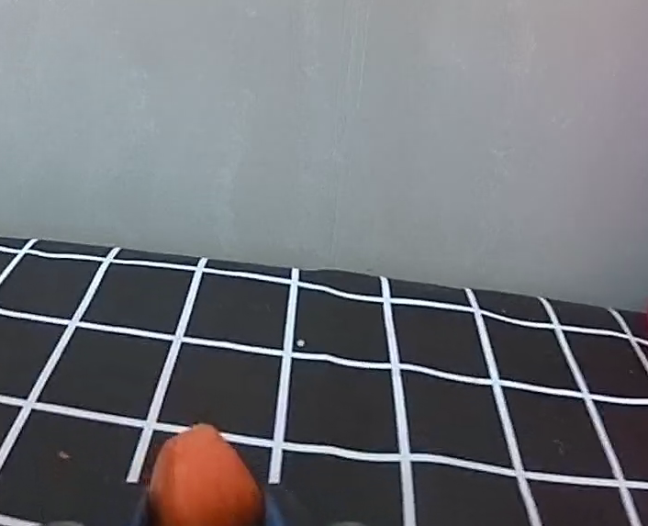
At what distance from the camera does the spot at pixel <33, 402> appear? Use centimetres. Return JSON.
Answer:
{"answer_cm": 19.4}
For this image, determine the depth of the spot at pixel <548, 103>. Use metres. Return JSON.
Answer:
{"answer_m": 0.302}
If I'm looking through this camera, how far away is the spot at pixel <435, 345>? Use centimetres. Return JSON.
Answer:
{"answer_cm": 25.9}
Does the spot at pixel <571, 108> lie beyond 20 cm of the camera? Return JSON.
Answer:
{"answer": true}
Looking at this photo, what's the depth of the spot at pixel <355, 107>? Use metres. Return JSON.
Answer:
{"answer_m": 0.303}
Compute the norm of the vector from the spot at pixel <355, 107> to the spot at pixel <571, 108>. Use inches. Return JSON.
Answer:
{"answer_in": 4.0}
